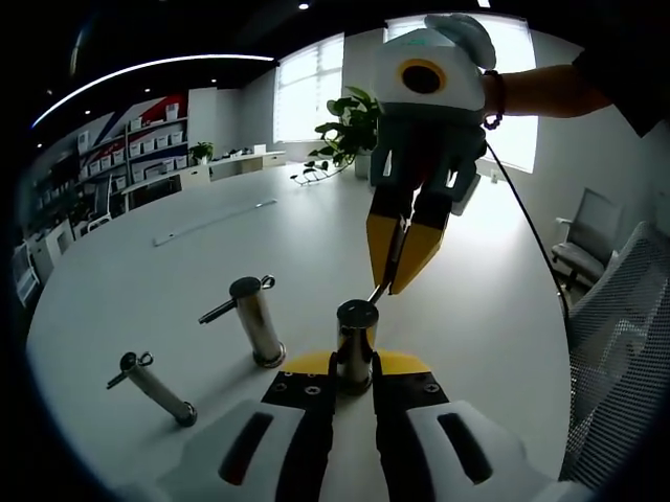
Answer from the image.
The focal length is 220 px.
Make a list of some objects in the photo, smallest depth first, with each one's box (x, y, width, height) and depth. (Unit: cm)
1. green potted plant: [305, 87, 75, 91], 66.5 cm
2. green potted plant: [188, 142, 26, 22], 237.4 cm

